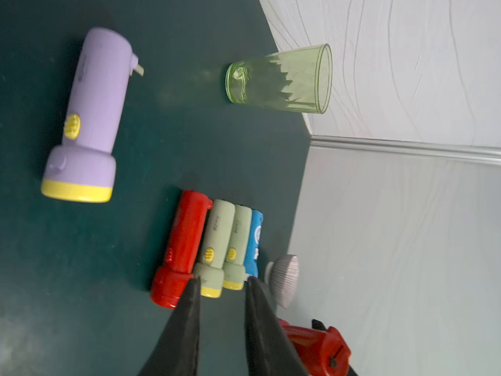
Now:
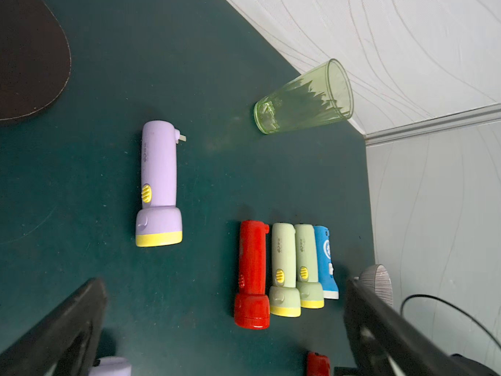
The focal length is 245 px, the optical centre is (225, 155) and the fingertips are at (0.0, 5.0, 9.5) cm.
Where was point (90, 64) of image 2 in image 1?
out of view
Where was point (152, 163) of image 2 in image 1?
[89, 86]
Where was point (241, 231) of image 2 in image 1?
[181, 201]
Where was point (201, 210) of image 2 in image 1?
[141, 167]
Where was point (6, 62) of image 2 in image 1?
out of view
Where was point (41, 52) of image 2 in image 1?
out of view
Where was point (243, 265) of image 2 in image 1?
[174, 238]
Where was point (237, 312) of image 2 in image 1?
[156, 288]
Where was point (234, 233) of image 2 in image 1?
[173, 202]
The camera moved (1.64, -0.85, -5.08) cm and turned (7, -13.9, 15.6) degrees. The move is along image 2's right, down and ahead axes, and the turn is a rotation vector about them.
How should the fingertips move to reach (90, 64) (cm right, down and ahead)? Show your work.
Same point in image 1: out of view, so can't triangulate
Depth ≈ 25.5 cm
Right of the camera ≈ -14.1 cm
Down from the camera ≈ -8.9 cm
From the fingertips = (right, down, depth) - fingertips = (-14.1, -8.9, 25.5) - (0.0, 5.0, 9.5) = (-14.1, -13.9, 16.0) cm
Is that point where the fingertips would close? no
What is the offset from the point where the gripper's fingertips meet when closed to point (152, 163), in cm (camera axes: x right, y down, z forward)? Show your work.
Same point in image 1: (89, 86)
Lens distortion: small, but non-square pixels can throw off triangulation
Depth ≈ 25.2 cm
Right of the camera ≈ -7.6 cm
Down from the camera ≈ 0.7 cm
From the fingertips = (right, down, depth) - fingertips = (-7.6, 0.7, 25.2) - (0.0, 5.0, 9.5) = (-7.6, -4.3, 15.7) cm
Is that point where the fingertips would close? no
